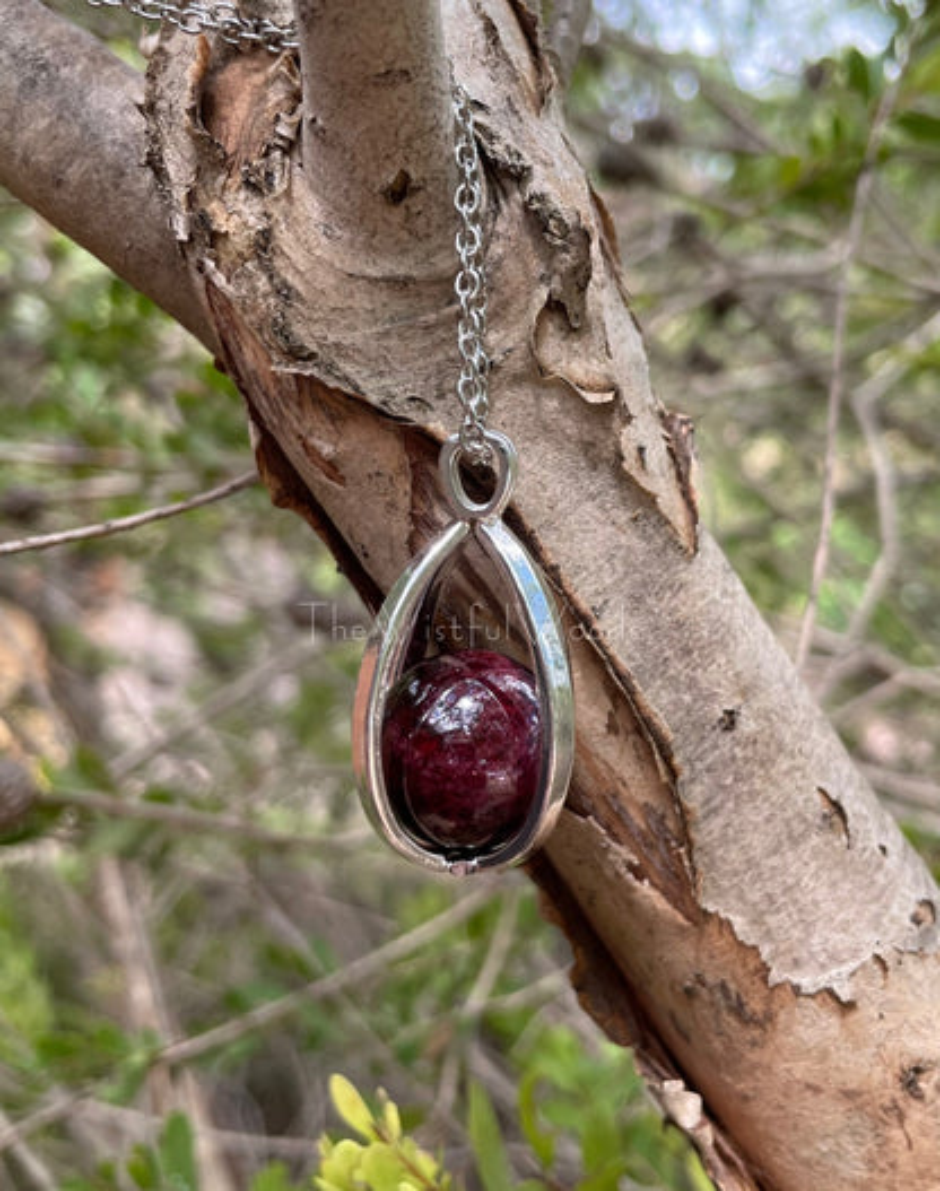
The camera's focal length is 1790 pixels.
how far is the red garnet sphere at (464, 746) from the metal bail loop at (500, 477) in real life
~1.8 cm
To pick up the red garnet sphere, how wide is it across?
~1.0 cm
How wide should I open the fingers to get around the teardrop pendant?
~1.3 cm
